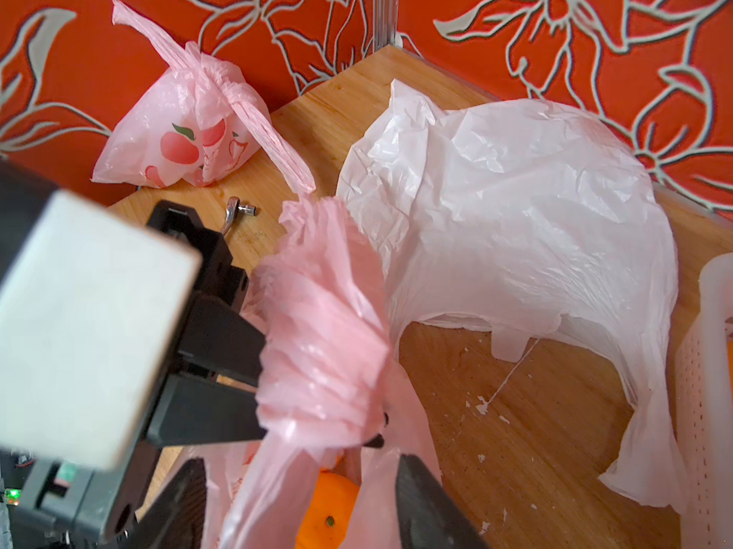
the spot at pixel <157, 9> distance from lens (m) = 0.474
the spot at pixel <425, 106> observed depth (m) = 0.503
the spot at pixel <643, 250> depth estimate (m) = 0.443
